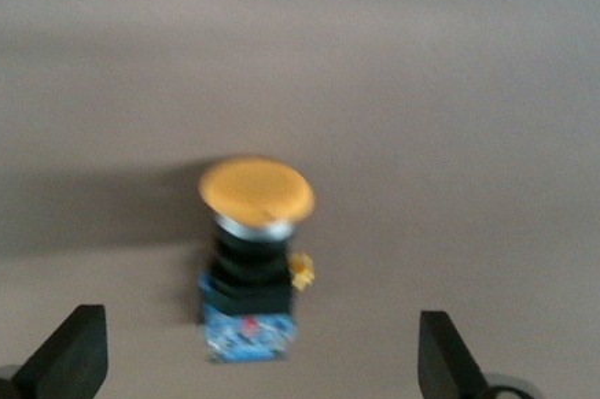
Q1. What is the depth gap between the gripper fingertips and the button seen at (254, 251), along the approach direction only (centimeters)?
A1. 2.7 cm or so.

